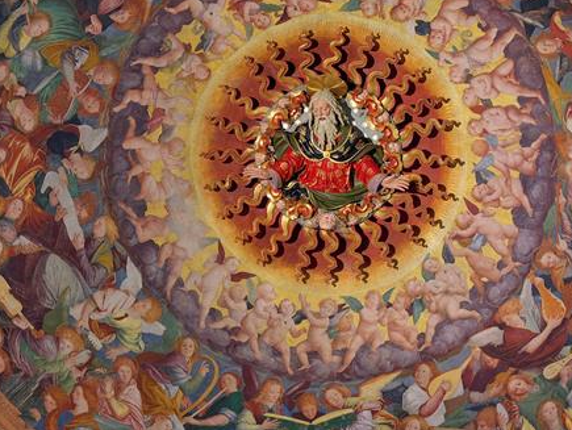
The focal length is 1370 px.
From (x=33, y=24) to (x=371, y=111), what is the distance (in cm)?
561

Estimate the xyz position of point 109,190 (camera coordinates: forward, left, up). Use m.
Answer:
(22.41, 2.87, 0.41)

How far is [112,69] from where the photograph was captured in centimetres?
2191

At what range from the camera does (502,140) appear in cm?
2209

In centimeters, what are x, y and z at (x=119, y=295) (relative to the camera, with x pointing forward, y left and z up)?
(2231, 270, -130)

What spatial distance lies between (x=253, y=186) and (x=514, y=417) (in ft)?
18.7

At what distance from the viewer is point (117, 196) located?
22460mm

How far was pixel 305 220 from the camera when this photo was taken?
23.0 m

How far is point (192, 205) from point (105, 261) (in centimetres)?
172

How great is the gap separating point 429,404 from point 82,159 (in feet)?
22.5

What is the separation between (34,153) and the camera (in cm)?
2157

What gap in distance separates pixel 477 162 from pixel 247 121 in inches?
152

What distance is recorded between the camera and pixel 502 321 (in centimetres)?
2217

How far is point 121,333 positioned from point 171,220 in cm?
205

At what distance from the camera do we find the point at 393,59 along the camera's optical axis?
2232 centimetres

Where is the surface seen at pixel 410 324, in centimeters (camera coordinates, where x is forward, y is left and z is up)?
(2274, -208, -181)

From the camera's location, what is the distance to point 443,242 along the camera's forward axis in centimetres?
2274

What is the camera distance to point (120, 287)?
22.4 meters
